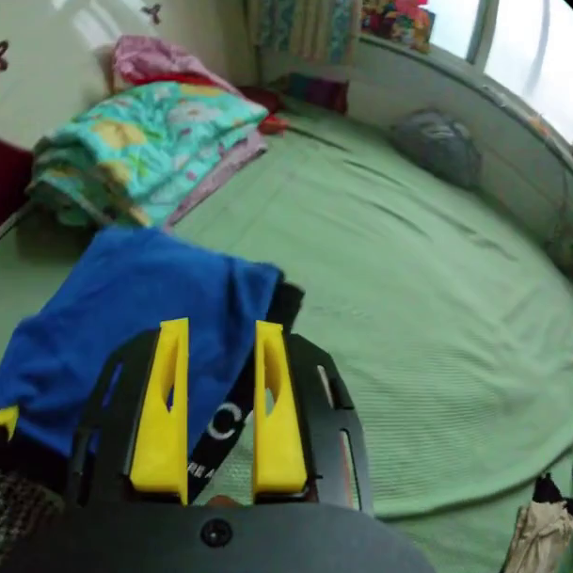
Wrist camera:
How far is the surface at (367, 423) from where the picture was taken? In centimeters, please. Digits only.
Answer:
35.5
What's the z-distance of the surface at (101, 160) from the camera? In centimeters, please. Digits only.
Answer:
36.8
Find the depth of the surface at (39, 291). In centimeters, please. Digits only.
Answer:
34.8
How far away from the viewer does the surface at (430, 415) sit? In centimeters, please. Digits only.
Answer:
38.5
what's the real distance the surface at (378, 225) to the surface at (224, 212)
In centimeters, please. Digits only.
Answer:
38.0
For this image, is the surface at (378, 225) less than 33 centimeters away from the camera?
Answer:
No
